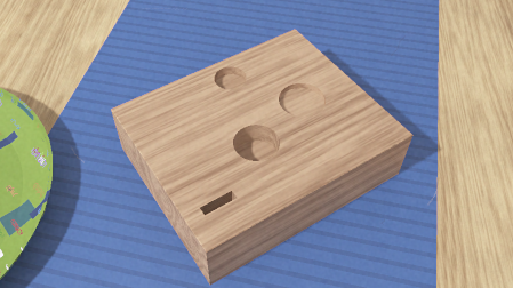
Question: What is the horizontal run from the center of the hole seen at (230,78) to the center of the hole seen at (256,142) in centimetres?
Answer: 6.0 centimetres

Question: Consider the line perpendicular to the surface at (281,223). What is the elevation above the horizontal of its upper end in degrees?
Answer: 0 degrees

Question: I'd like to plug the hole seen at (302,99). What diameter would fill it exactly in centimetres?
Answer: 3.1 centimetres

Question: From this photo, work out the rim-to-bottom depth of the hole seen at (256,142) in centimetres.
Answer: 1.6 centimetres

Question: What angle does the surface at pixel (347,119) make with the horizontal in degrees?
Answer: 0 degrees

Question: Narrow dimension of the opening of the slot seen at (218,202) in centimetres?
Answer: 0.6 centimetres

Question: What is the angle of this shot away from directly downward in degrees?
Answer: 39 degrees

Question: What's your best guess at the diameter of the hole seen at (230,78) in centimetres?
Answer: 2.3 centimetres

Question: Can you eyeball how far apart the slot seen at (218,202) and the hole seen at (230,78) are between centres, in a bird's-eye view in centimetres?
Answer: 10.2 centimetres

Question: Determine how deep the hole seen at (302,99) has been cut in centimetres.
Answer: 0.5 centimetres

